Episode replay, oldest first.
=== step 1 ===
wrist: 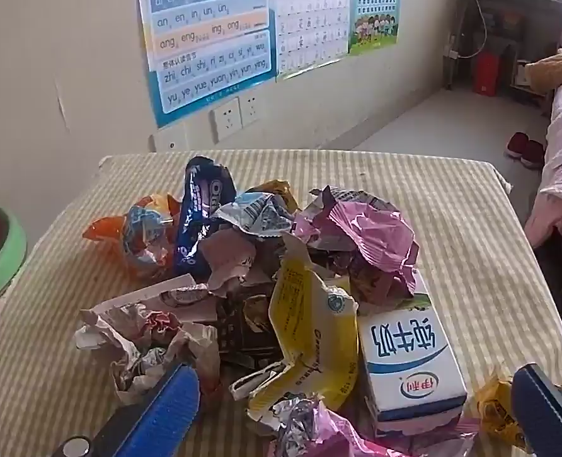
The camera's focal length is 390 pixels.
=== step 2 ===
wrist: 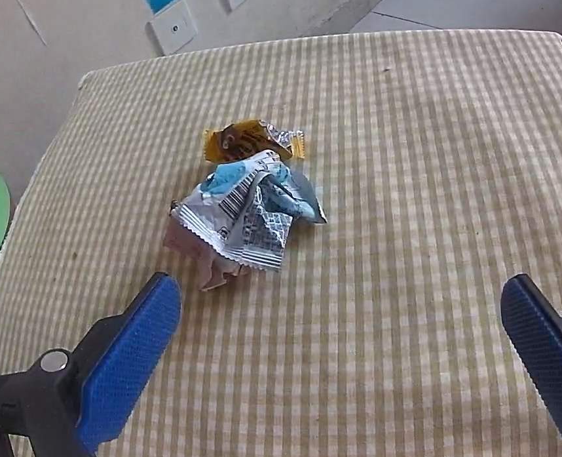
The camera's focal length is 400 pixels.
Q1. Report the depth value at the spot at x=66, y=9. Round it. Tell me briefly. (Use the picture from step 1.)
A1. The spot at x=66, y=9 is at a depth of 0.52 metres.

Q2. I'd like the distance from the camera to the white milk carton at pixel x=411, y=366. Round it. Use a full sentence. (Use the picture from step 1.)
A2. The white milk carton at pixel x=411, y=366 is at a depth of 0.19 metres.

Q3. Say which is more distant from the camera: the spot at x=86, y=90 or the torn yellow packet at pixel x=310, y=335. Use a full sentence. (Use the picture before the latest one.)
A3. Ranking the spot at x=86, y=90 and the torn yellow packet at pixel x=310, y=335 by depth, the farther comes out as the spot at x=86, y=90.

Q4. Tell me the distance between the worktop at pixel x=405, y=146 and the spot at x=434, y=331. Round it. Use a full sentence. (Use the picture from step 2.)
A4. The Euclidean distance from the worktop at pixel x=405, y=146 to the spot at x=434, y=331 measures 0.14 metres.

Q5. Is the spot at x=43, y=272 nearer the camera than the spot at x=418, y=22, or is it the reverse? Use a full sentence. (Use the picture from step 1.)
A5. Between the spot at x=43, y=272 and the spot at x=418, y=22, the one that comes first in depth is the spot at x=43, y=272.

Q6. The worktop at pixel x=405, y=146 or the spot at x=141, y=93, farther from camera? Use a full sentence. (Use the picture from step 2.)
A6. Depth comparison of the worktop at pixel x=405, y=146 and the spot at x=141, y=93: the farther is the spot at x=141, y=93.

